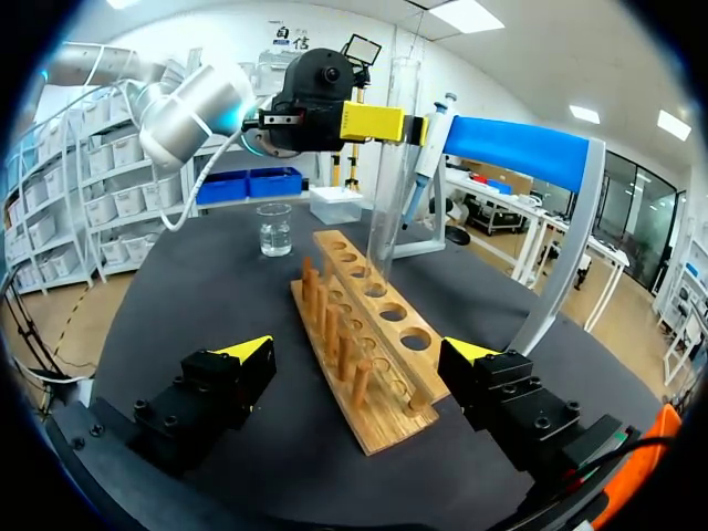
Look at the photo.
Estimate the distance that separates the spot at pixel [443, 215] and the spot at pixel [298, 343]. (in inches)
14.2

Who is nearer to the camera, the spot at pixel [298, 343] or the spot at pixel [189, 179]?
spot at pixel [298, 343]

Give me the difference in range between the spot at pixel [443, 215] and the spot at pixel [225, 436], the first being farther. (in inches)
12.4

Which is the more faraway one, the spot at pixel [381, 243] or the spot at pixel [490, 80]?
spot at pixel [490, 80]

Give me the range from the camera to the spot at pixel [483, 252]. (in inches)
95.4

